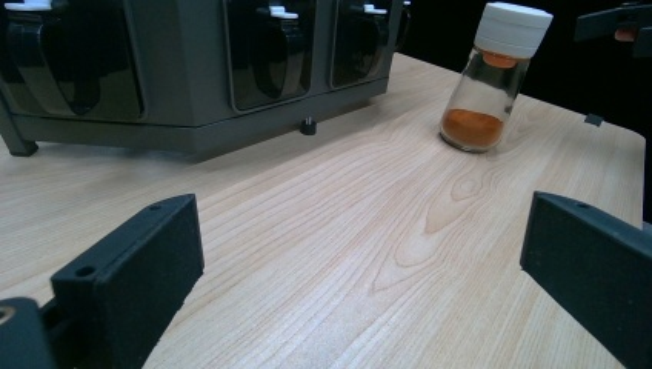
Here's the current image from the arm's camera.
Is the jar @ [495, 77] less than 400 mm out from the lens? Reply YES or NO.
YES
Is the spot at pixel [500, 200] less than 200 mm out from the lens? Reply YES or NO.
NO
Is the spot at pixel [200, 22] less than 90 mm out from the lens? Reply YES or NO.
NO
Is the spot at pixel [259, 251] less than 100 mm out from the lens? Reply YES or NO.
NO
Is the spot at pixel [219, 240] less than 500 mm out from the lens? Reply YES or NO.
YES
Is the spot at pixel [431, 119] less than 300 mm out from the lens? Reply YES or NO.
NO
